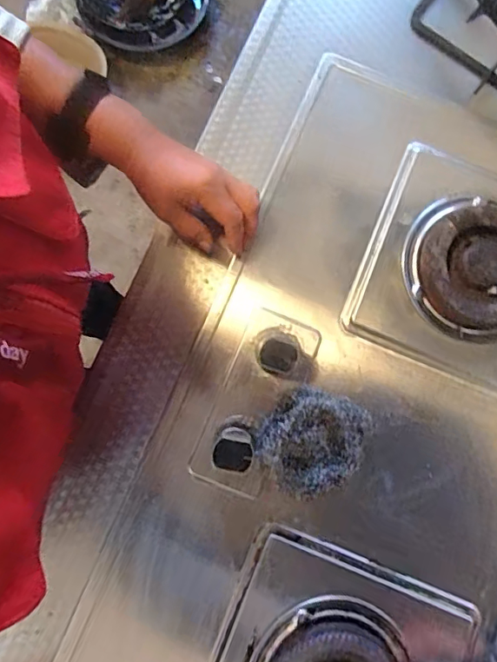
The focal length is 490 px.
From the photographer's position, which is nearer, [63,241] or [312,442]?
[63,241]

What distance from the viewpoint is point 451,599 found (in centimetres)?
45.8

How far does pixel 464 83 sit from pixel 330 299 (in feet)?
0.91

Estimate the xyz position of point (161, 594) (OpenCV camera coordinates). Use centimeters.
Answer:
(-9.2, 28.2, 58.8)

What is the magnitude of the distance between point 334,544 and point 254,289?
24.7cm

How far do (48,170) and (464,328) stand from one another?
385 millimetres

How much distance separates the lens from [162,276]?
0.54 meters

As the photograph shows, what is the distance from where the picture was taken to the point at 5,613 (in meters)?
0.26

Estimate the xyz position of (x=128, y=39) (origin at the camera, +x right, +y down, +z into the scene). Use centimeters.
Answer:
(-33.6, -81.6, 132.7)

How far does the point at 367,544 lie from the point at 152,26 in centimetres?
140.6

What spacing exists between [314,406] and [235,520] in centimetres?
12.8

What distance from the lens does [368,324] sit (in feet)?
1.57

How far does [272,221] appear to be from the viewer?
1.629ft

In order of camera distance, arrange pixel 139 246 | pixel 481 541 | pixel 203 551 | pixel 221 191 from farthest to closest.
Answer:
pixel 139 246 → pixel 203 551 → pixel 481 541 → pixel 221 191

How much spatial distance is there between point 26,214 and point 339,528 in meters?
0.37

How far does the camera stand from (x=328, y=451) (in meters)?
0.46

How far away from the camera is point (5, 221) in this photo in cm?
30.0

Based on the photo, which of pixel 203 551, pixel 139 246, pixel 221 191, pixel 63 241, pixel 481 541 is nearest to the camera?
pixel 63 241

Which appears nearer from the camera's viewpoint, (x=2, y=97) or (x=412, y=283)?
(x=2, y=97)

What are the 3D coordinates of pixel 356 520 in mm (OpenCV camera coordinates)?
(100, 171, 469)

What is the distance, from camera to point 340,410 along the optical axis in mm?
450

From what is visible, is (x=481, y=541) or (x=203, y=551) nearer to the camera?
(x=481, y=541)

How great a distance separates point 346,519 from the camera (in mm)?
469
